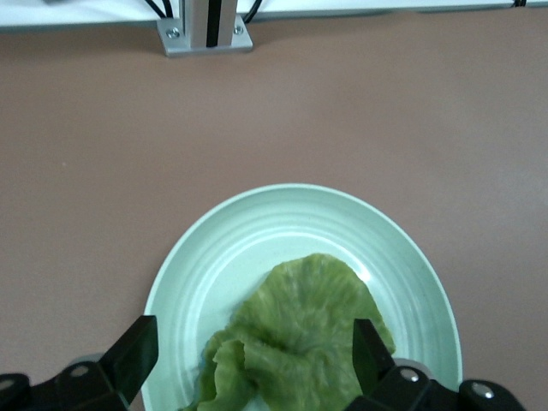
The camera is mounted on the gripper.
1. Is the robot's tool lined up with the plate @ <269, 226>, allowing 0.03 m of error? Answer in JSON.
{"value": false}
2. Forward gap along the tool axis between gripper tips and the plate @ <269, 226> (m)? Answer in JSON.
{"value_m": 0.076}
